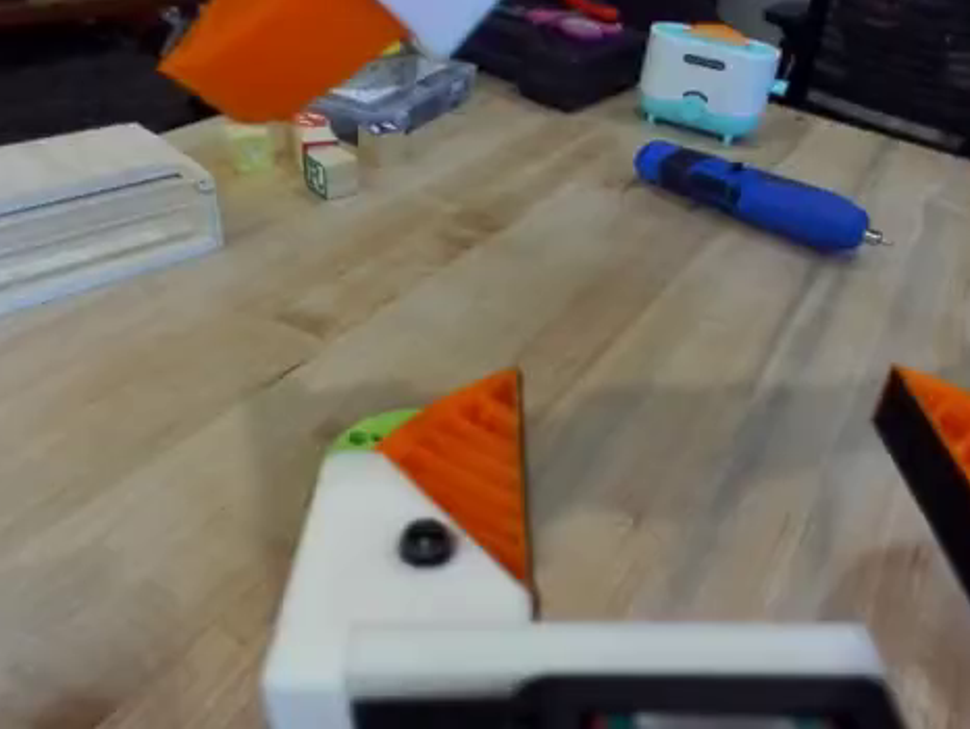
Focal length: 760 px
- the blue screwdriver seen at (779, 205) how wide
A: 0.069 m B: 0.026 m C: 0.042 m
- C
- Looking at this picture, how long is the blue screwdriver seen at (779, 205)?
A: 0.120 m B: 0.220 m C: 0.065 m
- B
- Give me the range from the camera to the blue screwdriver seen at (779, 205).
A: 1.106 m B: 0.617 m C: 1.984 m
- B
